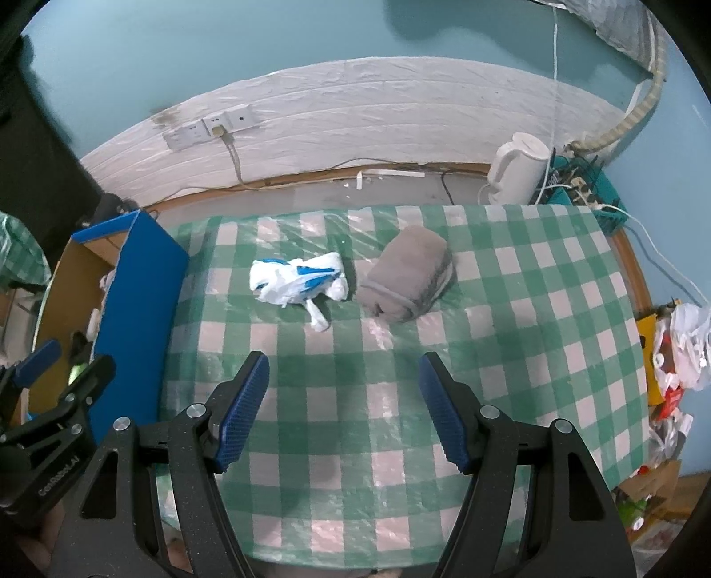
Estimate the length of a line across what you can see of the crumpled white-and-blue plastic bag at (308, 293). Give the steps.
Actual size ≈ 9.2 cm
Edge pixels: (257, 299), (347, 289)
Size in the image = √((347 - 257)² + (299 - 289)²) = 91 px
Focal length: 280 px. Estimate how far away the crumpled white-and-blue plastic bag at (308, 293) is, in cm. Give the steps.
Depth = focal length × actual size / size in the image = 280 × 9.2 / 91 = 28.3 cm
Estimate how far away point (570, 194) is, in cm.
61.9
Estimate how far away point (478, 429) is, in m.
0.07
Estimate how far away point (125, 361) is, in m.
0.21
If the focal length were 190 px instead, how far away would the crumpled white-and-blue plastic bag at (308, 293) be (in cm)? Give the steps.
Depth = focal length × actual size / size in the image = 190 × 9.2 / 91 = 19.2 cm
